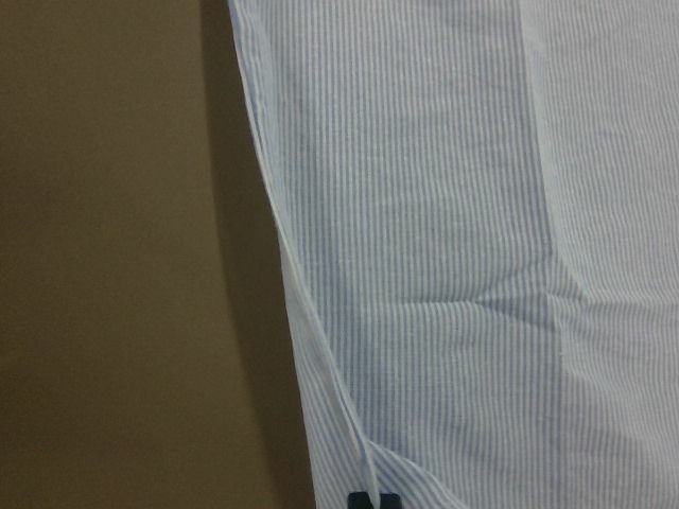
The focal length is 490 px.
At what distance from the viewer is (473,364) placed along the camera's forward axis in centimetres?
19.3

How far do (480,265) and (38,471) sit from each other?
171 mm

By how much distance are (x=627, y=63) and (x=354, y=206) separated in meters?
0.15

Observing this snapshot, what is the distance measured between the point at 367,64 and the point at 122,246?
12.2 cm

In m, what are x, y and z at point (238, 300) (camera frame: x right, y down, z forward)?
(-0.037, 0.016, 0.180)

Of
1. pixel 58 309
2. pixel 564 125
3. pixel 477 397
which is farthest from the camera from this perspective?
pixel 564 125

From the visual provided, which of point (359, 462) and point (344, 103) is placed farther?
point (344, 103)

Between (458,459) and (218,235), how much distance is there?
0.12 meters

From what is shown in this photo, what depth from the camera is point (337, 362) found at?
7.14 inches

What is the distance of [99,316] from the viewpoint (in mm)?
169

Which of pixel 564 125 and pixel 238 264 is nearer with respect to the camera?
pixel 238 264

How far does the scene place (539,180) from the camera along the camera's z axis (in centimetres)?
20.7

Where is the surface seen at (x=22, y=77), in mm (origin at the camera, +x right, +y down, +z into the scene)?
(-115, -65, 178)

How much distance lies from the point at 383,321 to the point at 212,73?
117 mm

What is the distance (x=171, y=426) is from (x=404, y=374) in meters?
0.09

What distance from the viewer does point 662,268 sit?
218 millimetres

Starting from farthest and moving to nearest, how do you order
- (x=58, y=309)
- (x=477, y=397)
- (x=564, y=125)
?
(x=564, y=125), (x=477, y=397), (x=58, y=309)

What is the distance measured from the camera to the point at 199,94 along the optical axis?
0.19m

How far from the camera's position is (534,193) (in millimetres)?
206

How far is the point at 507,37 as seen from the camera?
0.719ft

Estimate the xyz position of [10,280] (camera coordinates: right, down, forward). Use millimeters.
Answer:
(-111, 8, 165)

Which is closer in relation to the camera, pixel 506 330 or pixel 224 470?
pixel 224 470

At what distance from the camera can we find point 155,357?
170 mm
